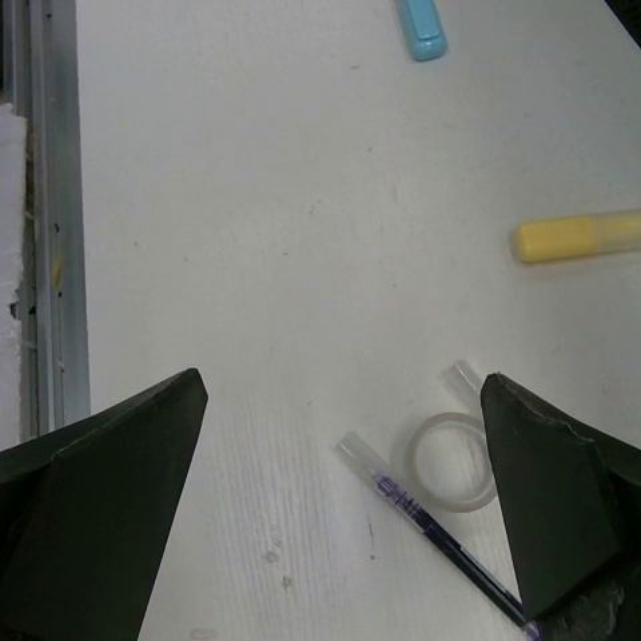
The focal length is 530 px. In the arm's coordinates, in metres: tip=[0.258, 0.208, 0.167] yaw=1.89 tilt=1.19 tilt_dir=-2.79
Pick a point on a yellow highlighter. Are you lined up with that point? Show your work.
Yellow highlighter: at (590, 234)
Where the gripper would land, going straight down: (372, 437)
Offset right in the image ≈ 0.125 m
Offset up in the image ≈ 0.110 m
Image right, in the arm's axes = (cos(yaw), sin(yaw)) = (cos(1.89), sin(1.89)) = (-0.314, 0.949)
Image up, in the arm's axes = (-sin(yaw), cos(yaw)) = (-0.949, -0.314)
Move = offset right × image right + offset up × image up = 0.125 × (-0.314, 0.949) + 0.110 × (-0.949, -0.314) = (-0.144, 0.084) m
New position = tip + move = (0.258, 0.208) + (-0.144, 0.084) = (0.114, 0.292) m
Length of the move = √((-0.144)² + 0.084²) = 0.167 m
Lined up (within 0.02 m)? 0.167 ≥ 0.02, so no
